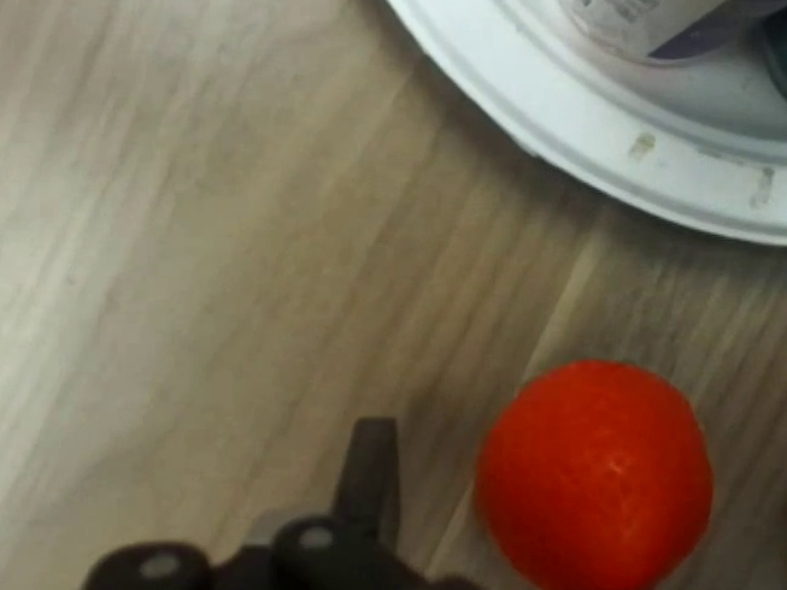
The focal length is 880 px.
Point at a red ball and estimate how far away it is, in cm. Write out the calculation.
Location: (595, 482)
Opposite edges: (519, 574), (675, 388)
Size in pixels = √((675 - 519)² + (574 - 388)²) = 243 px
Real size ≈ 4.4 cm
Depth = focal length × real size / size in pixels = 880 × 4.4 / 243 = 15.9 cm
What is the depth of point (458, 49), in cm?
16.3
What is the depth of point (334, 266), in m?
0.181
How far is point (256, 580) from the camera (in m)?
0.113
